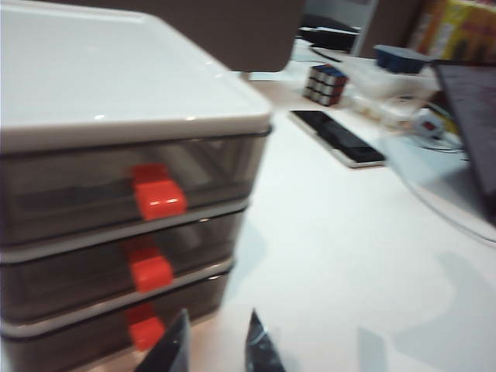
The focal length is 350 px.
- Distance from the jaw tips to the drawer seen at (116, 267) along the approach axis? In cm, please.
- 6.9 cm
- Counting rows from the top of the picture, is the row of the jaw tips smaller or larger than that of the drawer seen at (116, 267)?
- larger
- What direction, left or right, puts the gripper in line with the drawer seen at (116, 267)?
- left
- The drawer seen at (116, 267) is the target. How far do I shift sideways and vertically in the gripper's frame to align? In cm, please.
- 6.0 cm to the left / 4.1 cm down
